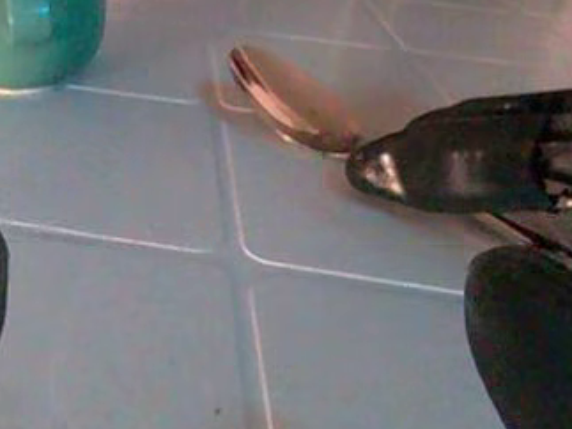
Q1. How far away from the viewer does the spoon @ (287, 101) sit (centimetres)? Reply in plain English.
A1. Its depth is about 27.4 cm.

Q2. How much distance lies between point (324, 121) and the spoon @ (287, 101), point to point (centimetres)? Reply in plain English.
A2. It's about 1.6 cm.

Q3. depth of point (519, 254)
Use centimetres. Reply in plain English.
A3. 10.1 cm or so.

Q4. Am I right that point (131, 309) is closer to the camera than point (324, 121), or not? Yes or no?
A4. Yes

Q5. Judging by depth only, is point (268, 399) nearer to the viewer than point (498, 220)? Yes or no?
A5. Yes

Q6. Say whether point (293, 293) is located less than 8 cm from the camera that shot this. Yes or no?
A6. No

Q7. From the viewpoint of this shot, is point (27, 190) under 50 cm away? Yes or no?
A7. Yes

